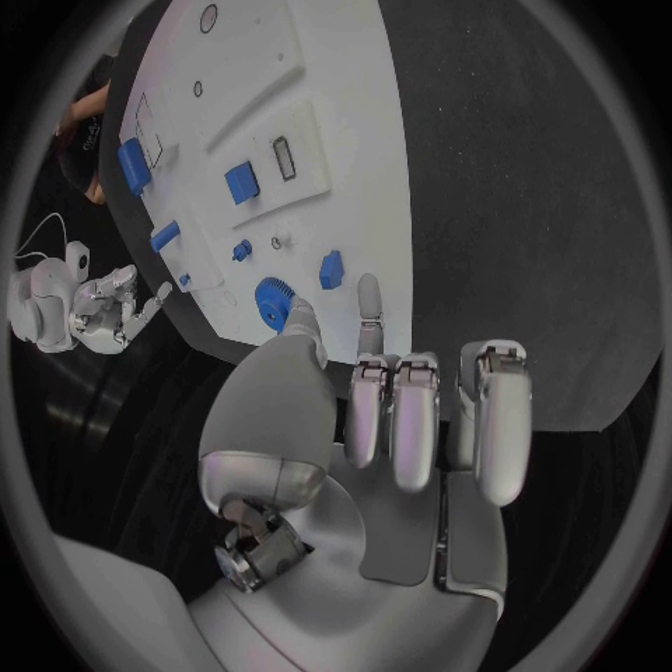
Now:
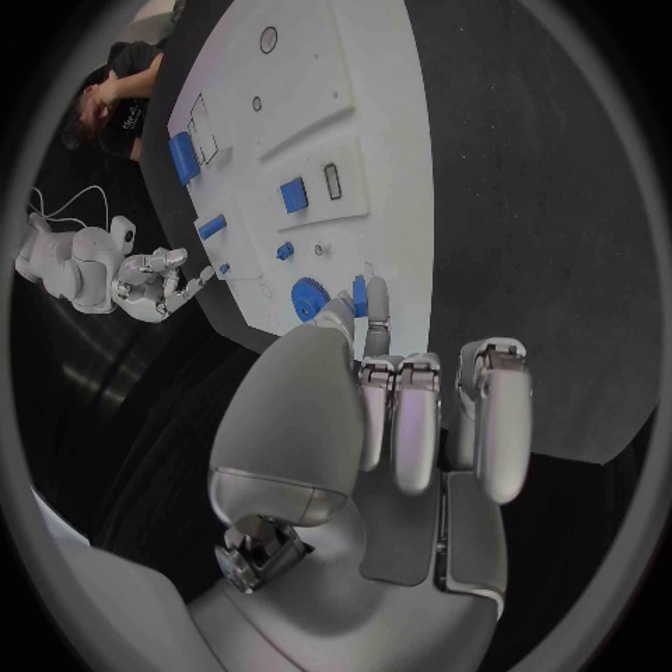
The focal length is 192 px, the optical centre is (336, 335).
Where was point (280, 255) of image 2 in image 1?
[236, 256]
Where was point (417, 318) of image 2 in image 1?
[398, 307]
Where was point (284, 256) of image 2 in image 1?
[241, 257]
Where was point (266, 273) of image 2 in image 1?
[227, 278]
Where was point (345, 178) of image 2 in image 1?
[298, 152]
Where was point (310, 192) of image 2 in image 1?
[260, 176]
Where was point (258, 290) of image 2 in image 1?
[222, 298]
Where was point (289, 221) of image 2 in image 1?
[241, 215]
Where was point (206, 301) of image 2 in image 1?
[176, 317]
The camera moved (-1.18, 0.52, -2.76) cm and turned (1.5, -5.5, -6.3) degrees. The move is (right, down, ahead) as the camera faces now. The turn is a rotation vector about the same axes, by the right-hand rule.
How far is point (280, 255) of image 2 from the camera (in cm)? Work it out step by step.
In image 1: (236, 256)
Lens distortion: too large to triangulate
Depth by eye: about 21.2 cm
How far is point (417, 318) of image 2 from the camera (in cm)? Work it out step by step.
In image 1: (398, 307)
Lens distortion: small
With the camera's turn undone = (398, 307) rotated by (-1.5, 5.5, 6.3) degrees = (421, 319)
Disparity in x = 421 - 417 = 4 px, too small to triangulate
Depth by eye: about 18.7 cm
